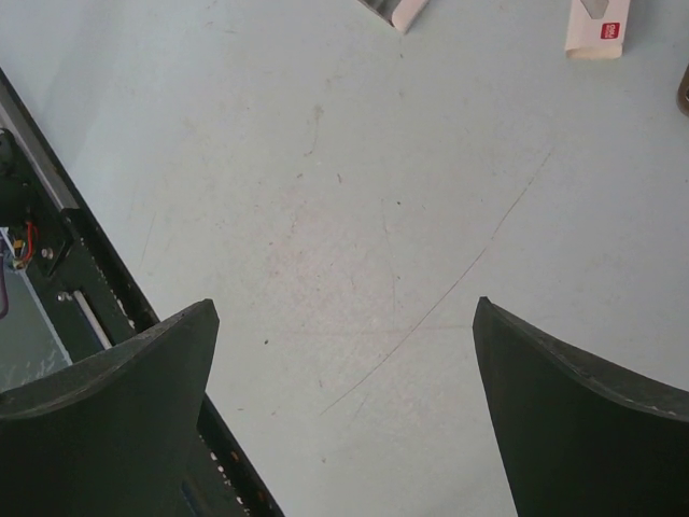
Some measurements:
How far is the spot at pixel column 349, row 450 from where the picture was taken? Around 365 millimetres.
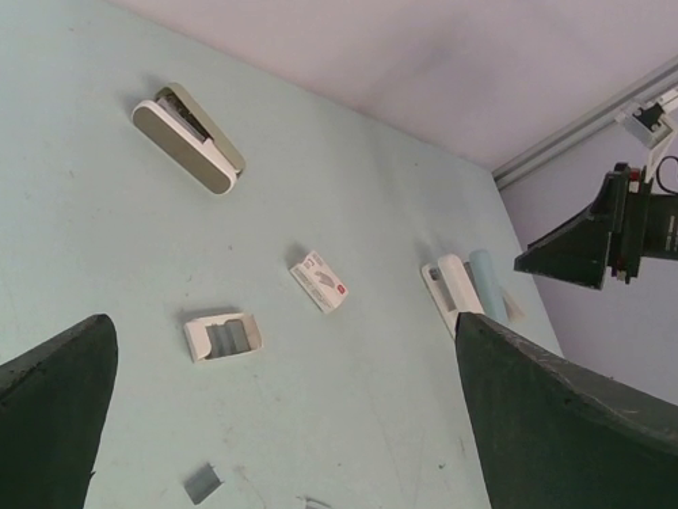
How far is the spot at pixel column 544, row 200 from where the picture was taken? Around 988 millimetres.
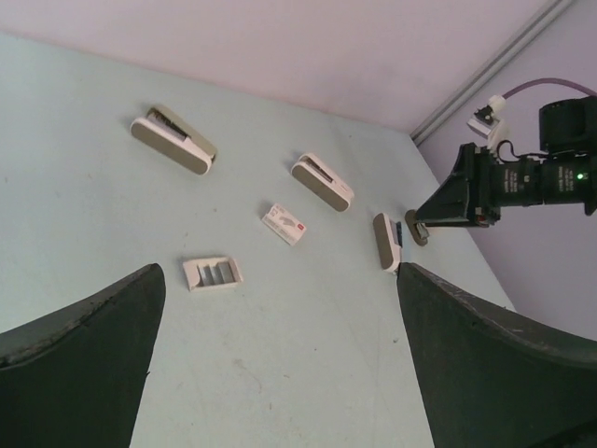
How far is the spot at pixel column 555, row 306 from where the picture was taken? Around 760 millimetres.
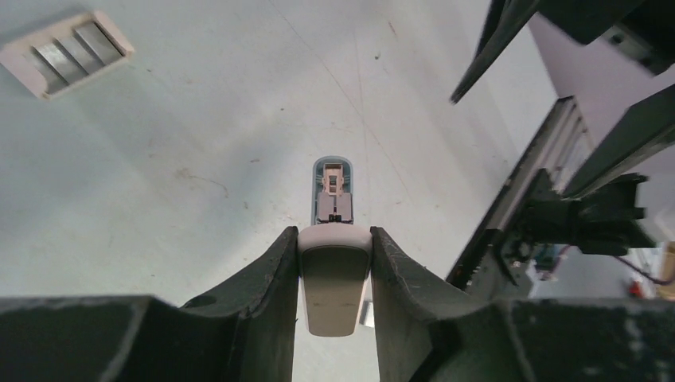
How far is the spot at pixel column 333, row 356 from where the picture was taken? Around 308 millimetres.
